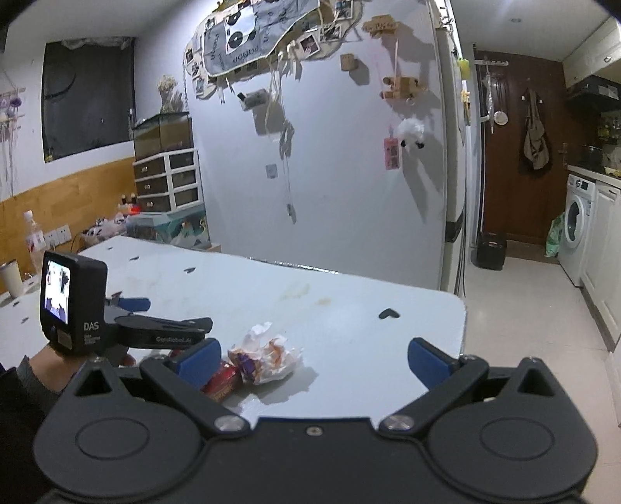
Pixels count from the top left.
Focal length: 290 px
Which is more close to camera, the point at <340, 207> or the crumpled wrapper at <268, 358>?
crumpled wrapper at <268, 358>
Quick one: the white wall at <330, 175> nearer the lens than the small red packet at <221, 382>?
no
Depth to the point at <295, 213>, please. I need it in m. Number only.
1.137
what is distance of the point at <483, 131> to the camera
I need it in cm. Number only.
213.5
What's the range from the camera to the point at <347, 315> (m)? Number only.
0.383
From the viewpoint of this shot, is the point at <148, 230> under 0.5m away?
no
